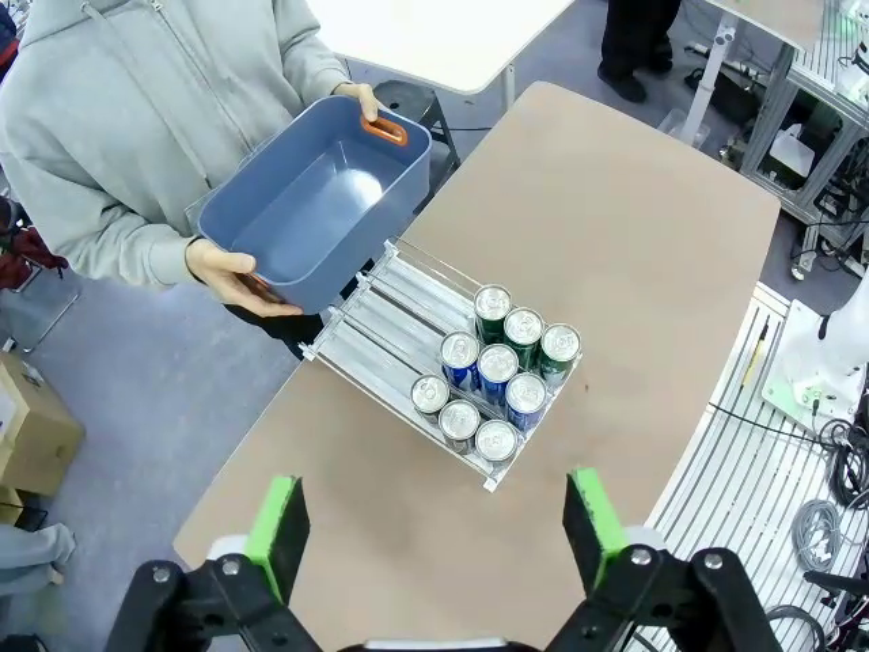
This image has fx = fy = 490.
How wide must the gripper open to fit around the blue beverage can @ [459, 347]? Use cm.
~4.5 centimetres

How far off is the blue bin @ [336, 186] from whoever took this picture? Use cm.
~67.4 centimetres

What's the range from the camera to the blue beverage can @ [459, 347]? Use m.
~0.625 metres

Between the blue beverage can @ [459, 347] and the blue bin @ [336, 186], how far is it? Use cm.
~29.1 centimetres

